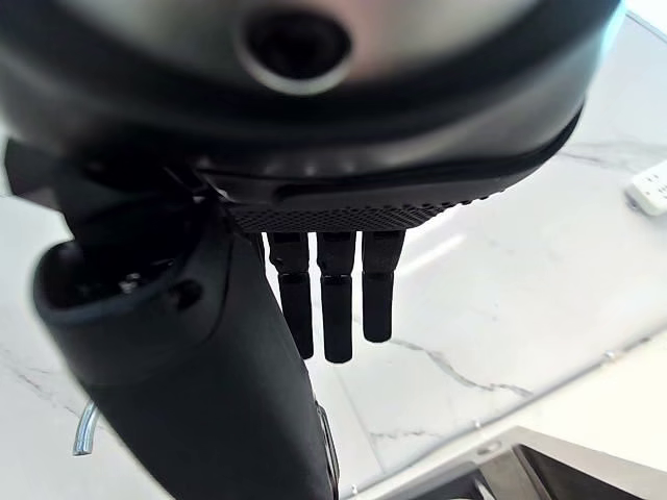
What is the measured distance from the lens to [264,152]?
5.6 centimetres

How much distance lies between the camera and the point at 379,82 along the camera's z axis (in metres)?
0.049

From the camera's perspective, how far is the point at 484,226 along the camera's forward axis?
54.3 cm

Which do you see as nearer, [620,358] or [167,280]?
[167,280]

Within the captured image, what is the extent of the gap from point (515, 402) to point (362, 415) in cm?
23.5

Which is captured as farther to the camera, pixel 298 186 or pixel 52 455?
pixel 52 455

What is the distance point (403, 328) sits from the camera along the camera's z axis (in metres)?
0.539

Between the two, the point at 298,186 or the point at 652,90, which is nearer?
the point at 298,186

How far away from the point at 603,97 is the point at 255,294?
0.744 metres

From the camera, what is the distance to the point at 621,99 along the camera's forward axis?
0.533 m

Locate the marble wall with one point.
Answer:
(500,311)

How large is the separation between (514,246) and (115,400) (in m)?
0.581

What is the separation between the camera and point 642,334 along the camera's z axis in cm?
44.2

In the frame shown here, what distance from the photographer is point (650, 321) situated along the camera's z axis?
1.454 feet

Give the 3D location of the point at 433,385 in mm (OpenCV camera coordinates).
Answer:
(164, 202, 510)

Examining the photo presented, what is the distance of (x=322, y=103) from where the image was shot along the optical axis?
1.98 inches

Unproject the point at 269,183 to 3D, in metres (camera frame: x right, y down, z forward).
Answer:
(-0.012, -0.015, 0.062)

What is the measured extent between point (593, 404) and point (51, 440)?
2.764ft
